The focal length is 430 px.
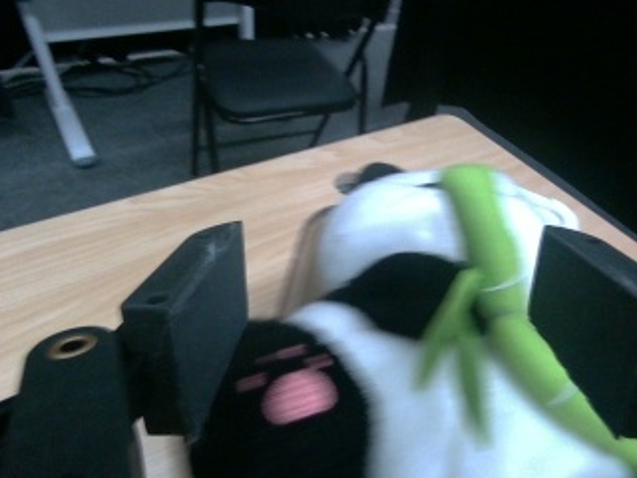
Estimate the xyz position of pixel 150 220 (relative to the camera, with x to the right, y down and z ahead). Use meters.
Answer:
(-0.167, -0.019, 0.444)

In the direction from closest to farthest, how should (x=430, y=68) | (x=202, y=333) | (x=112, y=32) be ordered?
1. (x=202, y=333)
2. (x=430, y=68)
3. (x=112, y=32)

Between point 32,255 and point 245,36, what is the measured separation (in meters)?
1.626

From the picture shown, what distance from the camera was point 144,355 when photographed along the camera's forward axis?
0.227ft

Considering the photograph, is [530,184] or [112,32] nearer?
[530,184]

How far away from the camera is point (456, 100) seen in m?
1.368

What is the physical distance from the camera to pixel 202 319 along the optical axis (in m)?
0.078

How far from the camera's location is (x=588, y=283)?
0.077 metres

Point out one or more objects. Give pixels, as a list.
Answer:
- panda (397, 299)

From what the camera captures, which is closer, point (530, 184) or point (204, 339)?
point (204, 339)

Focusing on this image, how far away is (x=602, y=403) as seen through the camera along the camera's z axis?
0.073 meters

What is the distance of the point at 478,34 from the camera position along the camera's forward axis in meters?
1.205

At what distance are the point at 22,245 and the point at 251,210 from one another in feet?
0.682

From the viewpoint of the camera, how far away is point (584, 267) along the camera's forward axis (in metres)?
0.078

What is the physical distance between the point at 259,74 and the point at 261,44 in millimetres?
185

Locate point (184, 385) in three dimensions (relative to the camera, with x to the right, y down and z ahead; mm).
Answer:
(-22, 24, 71)

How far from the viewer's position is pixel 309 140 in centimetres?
158.1

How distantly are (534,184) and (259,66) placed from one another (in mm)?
823
